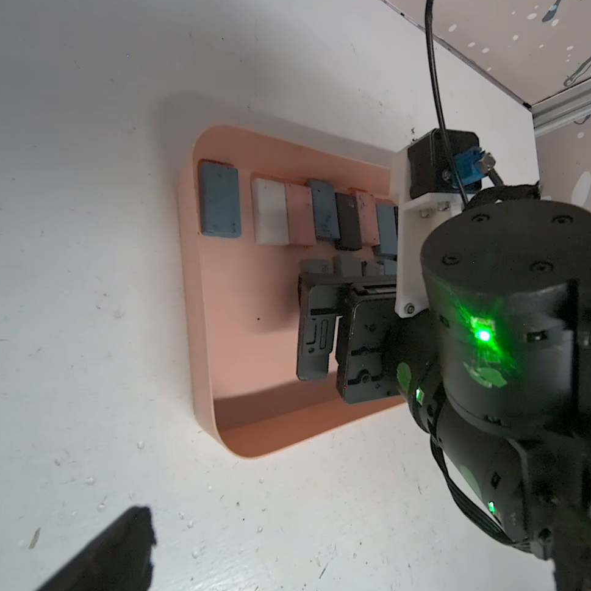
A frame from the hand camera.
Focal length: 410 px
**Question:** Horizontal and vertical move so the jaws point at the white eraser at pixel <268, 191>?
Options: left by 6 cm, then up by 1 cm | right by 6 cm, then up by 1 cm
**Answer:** left by 6 cm, then up by 1 cm

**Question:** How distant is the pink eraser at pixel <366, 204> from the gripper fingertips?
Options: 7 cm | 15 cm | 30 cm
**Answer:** 30 cm

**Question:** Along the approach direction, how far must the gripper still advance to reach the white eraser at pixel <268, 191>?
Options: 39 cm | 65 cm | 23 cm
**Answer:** 23 cm

